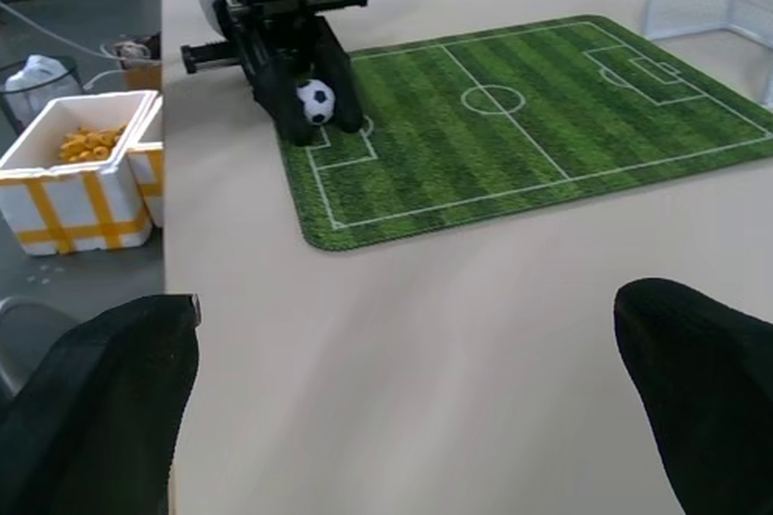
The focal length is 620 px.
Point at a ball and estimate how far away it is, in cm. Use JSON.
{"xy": [316, 92], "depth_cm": 31.1}
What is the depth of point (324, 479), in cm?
16.4
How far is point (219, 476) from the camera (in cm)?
16.7
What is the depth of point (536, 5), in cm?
44.2
